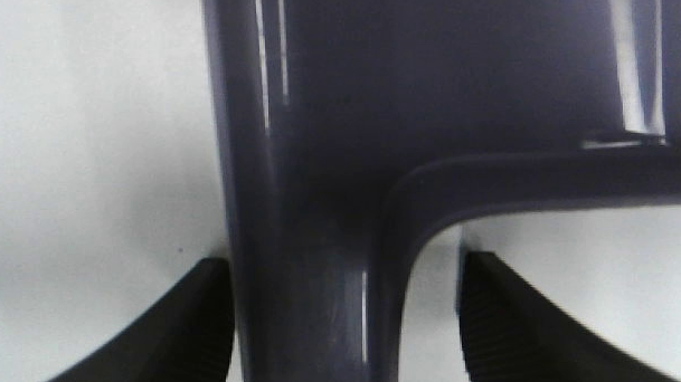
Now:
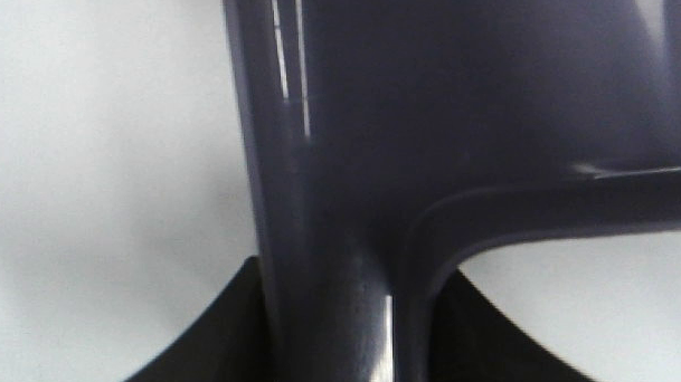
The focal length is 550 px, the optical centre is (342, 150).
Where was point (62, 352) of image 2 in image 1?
out of view
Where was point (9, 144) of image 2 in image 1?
out of view
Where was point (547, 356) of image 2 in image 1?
on the gripper
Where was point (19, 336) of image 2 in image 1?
out of view
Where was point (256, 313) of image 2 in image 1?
on the gripper
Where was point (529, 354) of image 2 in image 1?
on the gripper
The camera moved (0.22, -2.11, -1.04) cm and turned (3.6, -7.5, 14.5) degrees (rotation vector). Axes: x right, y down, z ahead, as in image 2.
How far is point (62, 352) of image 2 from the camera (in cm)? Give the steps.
Match in image 1: out of view, so can't triangulate
Depth ≈ 15.0 cm
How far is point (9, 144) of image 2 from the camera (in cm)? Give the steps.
Match in image 1: out of view, so can't triangulate
Depth ≈ 13.4 cm
